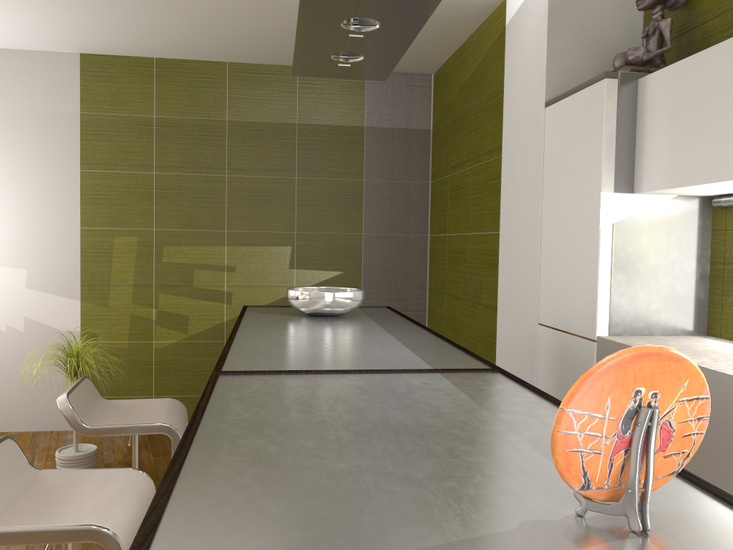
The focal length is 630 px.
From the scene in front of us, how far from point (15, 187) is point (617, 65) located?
13.3 feet

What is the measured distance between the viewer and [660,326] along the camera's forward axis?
2.47m

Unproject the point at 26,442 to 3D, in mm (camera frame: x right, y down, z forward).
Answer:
(-2349, 1161, 4390)

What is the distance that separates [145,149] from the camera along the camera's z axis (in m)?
4.67

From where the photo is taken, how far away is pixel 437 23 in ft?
12.6

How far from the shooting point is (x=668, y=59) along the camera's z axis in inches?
109

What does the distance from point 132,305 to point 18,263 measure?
0.84 metres

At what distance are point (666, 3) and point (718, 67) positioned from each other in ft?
2.70

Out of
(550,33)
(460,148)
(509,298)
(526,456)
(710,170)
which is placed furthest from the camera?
(460,148)

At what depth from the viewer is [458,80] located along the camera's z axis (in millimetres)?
4277

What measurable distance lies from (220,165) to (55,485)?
131 inches

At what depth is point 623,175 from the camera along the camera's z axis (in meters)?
2.41

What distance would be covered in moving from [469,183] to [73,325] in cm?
303

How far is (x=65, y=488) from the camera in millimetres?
1725

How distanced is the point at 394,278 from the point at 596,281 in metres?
2.65

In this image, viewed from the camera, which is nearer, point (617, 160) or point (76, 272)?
point (617, 160)

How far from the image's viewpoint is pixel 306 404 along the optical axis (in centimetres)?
113

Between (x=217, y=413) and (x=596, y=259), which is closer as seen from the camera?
(x=217, y=413)

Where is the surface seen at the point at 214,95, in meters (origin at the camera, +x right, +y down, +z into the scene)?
(-1.13, -1.33, 4.72)

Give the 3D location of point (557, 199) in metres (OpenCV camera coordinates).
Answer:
(0.84, -0.33, 2.77)

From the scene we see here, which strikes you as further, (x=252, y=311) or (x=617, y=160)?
(x=252, y=311)

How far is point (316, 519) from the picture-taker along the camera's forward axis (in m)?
0.66

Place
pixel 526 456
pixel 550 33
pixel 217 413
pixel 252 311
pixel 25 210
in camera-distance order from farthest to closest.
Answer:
1. pixel 25 210
2. pixel 550 33
3. pixel 252 311
4. pixel 217 413
5. pixel 526 456
